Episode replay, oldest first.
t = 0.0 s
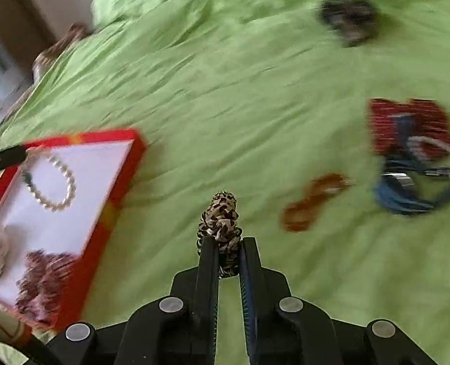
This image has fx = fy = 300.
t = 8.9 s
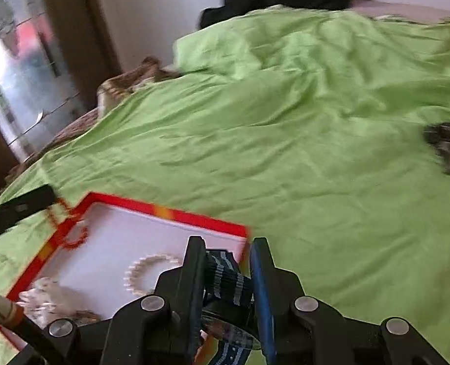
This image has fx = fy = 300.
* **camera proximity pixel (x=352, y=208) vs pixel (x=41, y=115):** pixel (x=352, y=208)
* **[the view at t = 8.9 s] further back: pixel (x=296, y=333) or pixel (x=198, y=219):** pixel (x=198, y=219)
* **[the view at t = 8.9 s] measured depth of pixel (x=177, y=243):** 386 millimeters
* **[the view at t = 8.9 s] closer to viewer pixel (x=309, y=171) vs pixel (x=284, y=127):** pixel (x=309, y=171)
